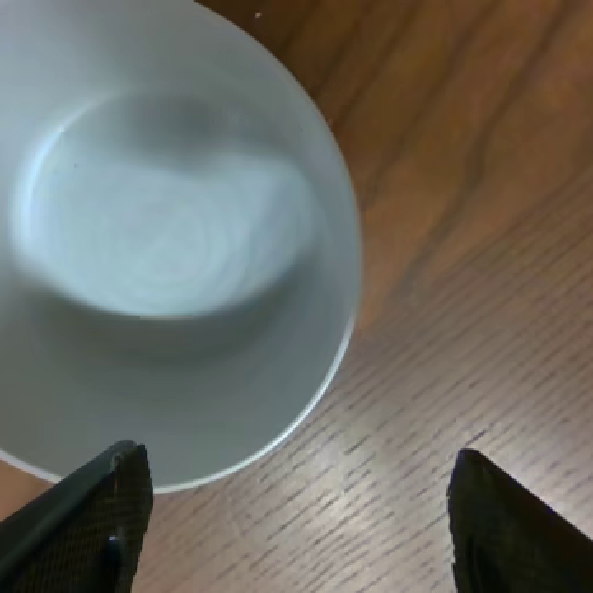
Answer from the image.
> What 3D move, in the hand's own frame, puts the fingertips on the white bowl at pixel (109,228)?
left: 58 millimetres / up: 20 millimetres / forward: 90 millimetres
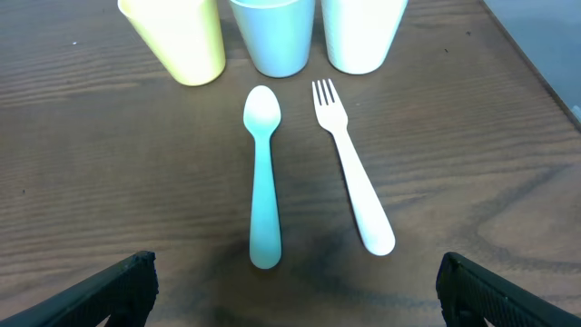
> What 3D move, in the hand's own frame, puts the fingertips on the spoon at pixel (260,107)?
left: 28 millimetres / up: 1 millimetre / forward: 190 millimetres
